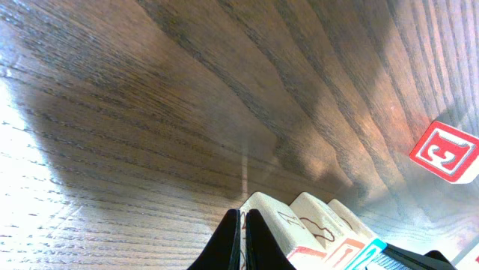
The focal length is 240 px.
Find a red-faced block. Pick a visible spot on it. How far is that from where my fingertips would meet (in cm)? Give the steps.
Where the fingertips would meet: pixel (239, 221), depth ≈ 9.5 cm
Red-faced block: pixel (445, 153), depth ≈ 15.0 cm
Ahead = object depth - fingertip depth = 15.0 - 9.5 = 5.5 cm
Right of the fingertips ≈ 12.9 cm
Down from the fingertips ≈ -2.3 cm
Distance = √(ahead² + right² + down²) = √(5.5² + 12.9² + (-2.3)²) = 14.2 cm
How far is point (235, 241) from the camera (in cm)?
7.0
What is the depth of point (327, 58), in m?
0.09
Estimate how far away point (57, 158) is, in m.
0.06
